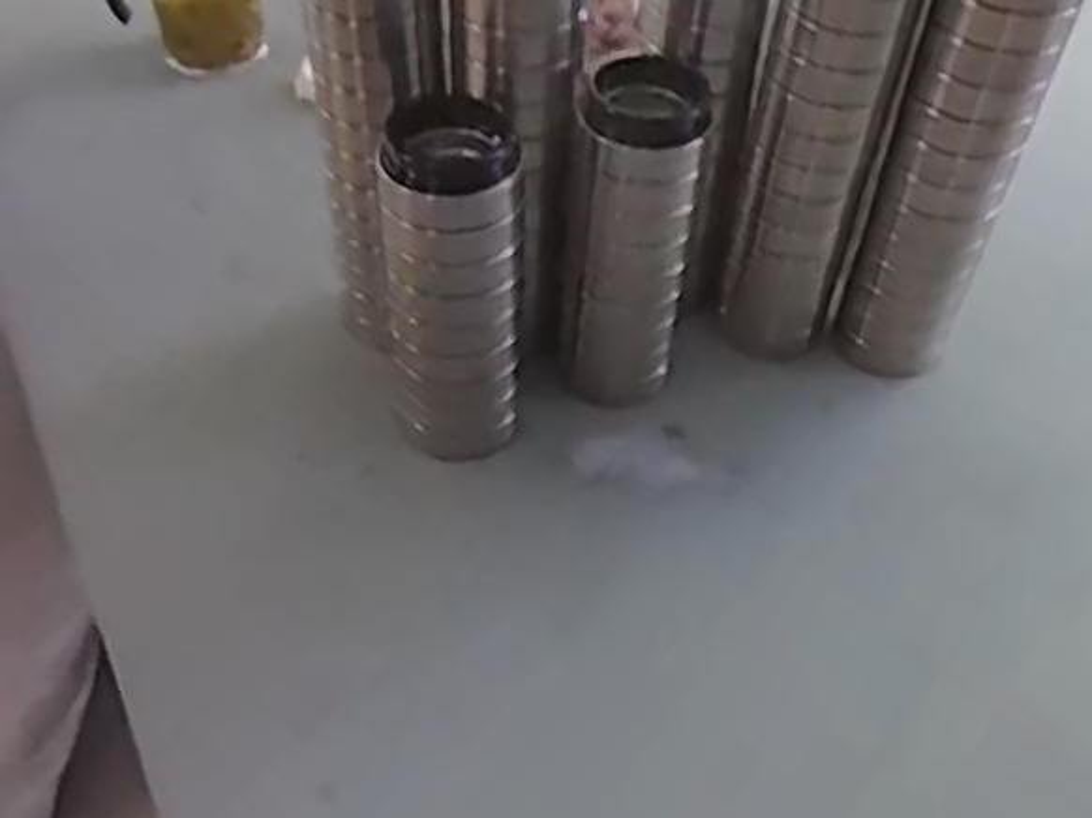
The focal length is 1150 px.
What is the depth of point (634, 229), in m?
0.59
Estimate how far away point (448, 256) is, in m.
0.55
